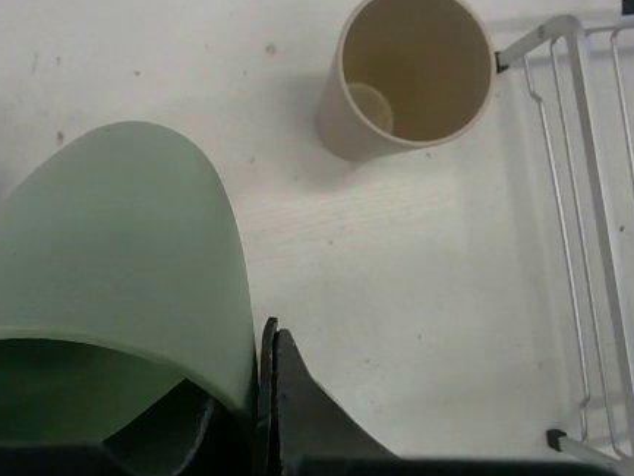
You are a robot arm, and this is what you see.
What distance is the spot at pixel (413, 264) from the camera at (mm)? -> The spot at pixel (413, 264) sits about 437 millimetres away.
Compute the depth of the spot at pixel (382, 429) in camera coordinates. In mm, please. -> The camera is 79 millimetres from the spot at pixel (382, 429).
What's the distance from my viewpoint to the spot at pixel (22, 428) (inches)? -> 5.3 inches, roughly.
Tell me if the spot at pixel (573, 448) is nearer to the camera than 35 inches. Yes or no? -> yes
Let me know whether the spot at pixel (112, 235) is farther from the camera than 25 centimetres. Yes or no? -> no
